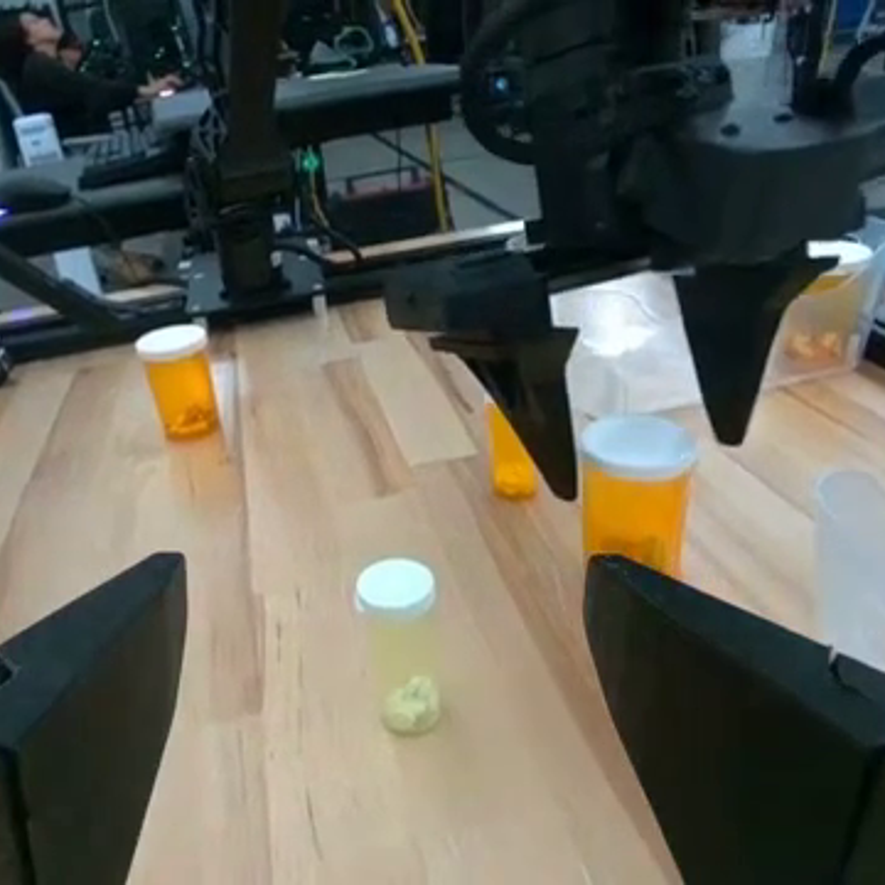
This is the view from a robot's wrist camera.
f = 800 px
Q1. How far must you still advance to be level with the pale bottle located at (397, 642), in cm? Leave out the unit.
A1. 13.9

